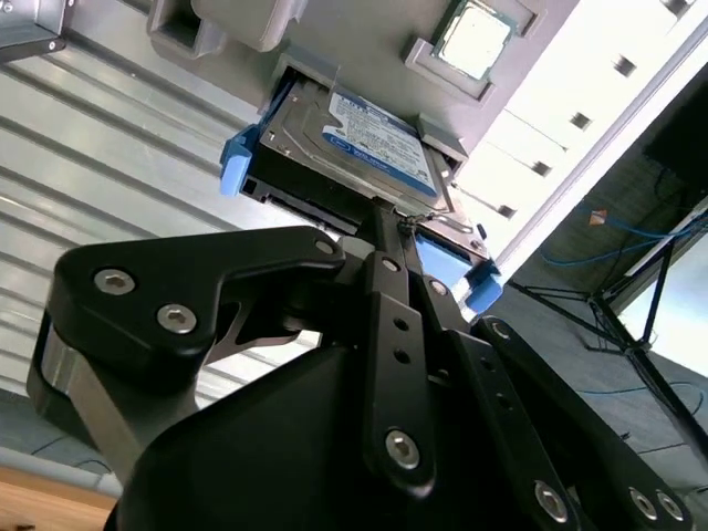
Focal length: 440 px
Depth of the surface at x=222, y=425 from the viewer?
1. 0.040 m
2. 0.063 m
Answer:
2
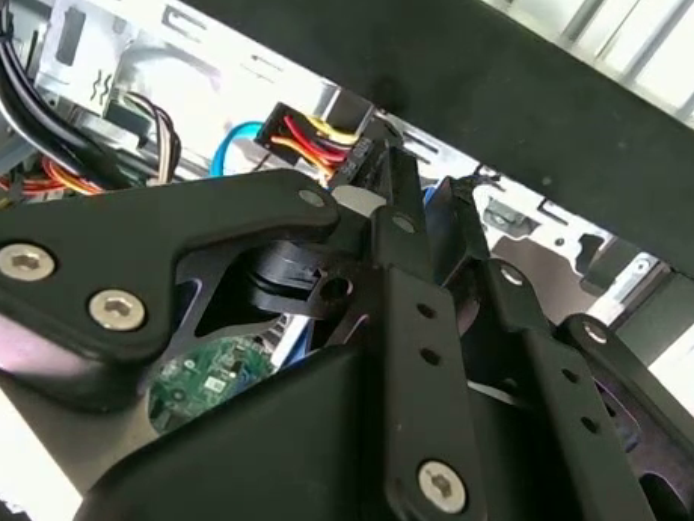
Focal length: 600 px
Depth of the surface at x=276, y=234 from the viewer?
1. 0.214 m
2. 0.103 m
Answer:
2
